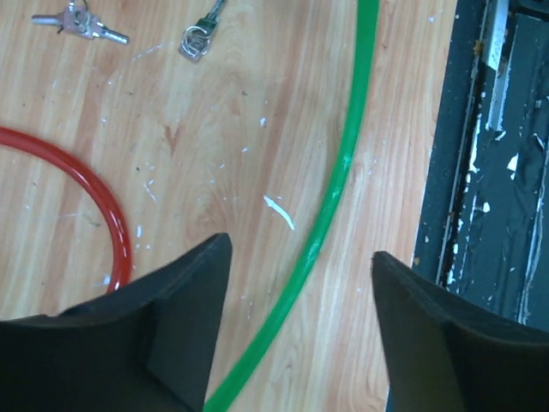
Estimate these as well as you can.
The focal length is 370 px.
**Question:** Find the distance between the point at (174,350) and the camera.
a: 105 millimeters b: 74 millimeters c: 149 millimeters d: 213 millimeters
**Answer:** a

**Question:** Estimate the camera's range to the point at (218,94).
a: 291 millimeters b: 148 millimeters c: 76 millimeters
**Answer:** a

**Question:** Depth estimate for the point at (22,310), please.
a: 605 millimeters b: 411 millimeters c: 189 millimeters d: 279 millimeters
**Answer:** d

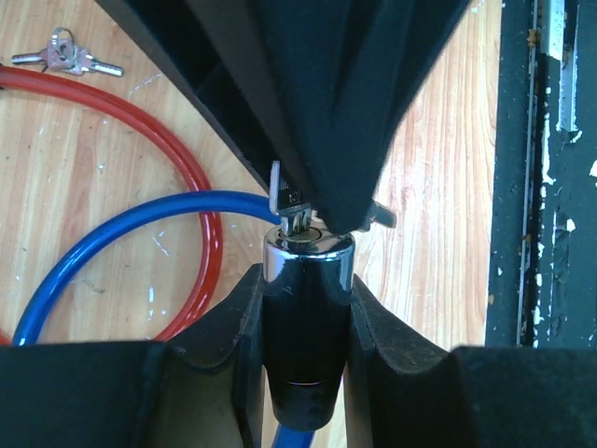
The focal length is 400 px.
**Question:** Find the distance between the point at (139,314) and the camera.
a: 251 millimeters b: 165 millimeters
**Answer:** a

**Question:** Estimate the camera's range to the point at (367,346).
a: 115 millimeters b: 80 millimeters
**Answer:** b

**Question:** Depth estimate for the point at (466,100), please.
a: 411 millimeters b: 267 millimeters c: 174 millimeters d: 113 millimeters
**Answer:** b

